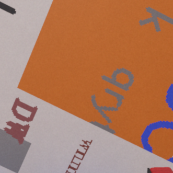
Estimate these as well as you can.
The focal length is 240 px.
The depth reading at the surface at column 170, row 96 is 113 millimetres.
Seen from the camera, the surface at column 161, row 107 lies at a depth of 114 millimetres.
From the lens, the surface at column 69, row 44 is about 113 millimetres away.
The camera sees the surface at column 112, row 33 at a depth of 110 millimetres.
